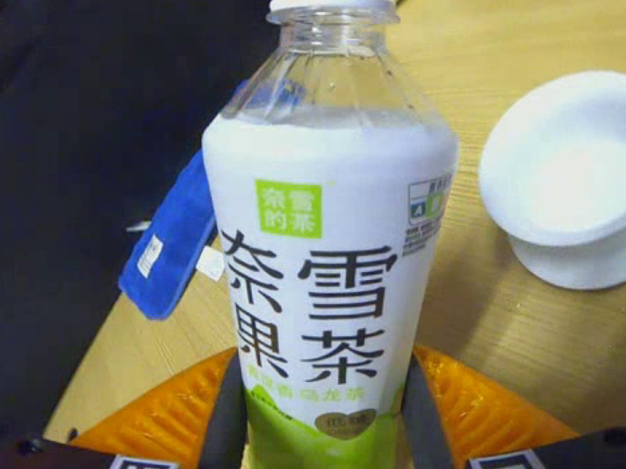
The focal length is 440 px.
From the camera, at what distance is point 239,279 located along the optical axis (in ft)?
0.31

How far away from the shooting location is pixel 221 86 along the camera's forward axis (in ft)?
1.89

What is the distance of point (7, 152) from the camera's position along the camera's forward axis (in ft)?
1.42

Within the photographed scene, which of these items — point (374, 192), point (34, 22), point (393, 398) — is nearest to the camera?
point (374, 192)

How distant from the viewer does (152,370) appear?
1.235ft

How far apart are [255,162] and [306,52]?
0.03 metres

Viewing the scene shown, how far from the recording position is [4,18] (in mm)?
378

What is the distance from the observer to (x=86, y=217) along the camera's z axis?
0.52m

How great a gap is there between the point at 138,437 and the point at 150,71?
556 millimetres

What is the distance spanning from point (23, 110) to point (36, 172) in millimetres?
92

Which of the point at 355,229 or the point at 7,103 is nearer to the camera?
the point at 355,229

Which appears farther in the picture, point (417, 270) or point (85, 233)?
point (85, 233)

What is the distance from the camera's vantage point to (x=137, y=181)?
1.777ft

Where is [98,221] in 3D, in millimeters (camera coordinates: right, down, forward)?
(-288, -11, 527)

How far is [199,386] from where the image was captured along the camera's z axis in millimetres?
117

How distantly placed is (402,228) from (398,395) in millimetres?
69

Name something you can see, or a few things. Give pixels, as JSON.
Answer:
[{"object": "water bottle", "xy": [329, 217]}]

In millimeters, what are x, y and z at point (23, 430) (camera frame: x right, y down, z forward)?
(-485, 409, 539)
